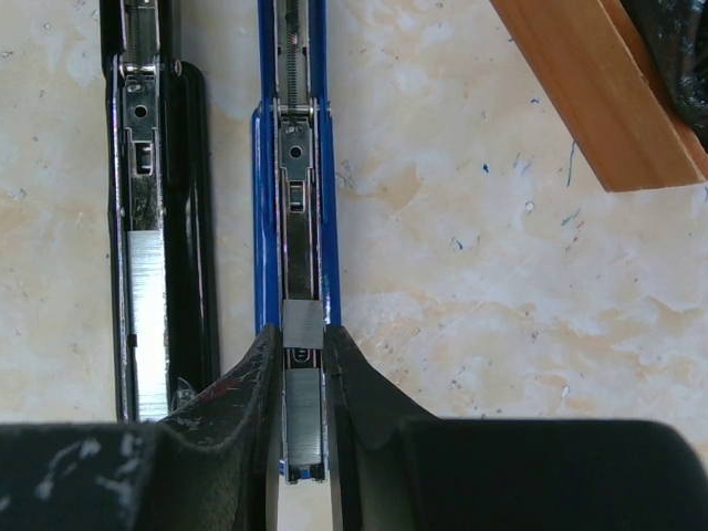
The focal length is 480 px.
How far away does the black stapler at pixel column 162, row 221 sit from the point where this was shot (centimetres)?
about 15.9 centimetres
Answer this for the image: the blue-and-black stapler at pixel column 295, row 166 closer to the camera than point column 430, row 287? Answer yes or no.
yes
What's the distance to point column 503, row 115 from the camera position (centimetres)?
about 20.6 centimetres
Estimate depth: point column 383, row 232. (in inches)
about 8.0 inches
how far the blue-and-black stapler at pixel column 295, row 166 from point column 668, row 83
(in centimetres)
about 11.7 centimetres
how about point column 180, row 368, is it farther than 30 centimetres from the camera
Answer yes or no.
no
